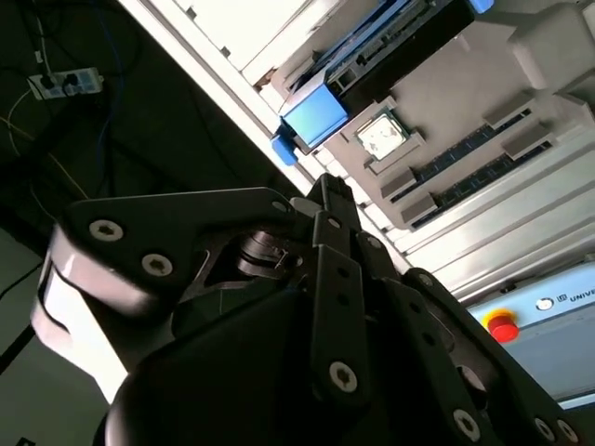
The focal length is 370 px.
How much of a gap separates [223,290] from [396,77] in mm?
133

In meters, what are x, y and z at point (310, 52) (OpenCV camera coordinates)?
(0.012, -0.142, 0.308)

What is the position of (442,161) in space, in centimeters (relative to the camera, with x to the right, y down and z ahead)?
(13.4, -5.5, 33.4)

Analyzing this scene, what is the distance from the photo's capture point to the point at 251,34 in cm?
31.1

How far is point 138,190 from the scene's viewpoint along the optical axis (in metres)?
1.346

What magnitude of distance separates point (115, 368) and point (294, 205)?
8.3 centimetres

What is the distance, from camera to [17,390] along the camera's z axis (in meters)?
1.221

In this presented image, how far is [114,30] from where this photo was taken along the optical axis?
1078 millimetres

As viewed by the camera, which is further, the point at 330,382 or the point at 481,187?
the point at 481,187

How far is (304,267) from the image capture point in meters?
0.101

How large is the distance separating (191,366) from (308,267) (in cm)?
4.4

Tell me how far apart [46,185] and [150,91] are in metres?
0.585

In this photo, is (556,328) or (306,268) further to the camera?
(556,328)

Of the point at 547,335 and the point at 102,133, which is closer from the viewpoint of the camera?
the point at 547,335

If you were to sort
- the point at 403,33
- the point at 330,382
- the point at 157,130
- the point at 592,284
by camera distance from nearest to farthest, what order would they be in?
the point at 330,382
the point at 403,33
the point at 592,284
the point at 157,130

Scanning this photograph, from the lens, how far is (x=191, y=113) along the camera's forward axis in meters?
1.190

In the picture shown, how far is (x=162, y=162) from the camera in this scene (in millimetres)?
1284

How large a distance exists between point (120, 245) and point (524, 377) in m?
0.104

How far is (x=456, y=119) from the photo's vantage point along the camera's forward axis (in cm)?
32.7

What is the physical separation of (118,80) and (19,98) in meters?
0.357

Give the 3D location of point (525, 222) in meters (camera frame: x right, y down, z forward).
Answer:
(0.241, 0.001, 0.384)

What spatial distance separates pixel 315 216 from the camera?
12.6cm

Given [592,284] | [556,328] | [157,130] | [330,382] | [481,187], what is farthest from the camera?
[157,130]
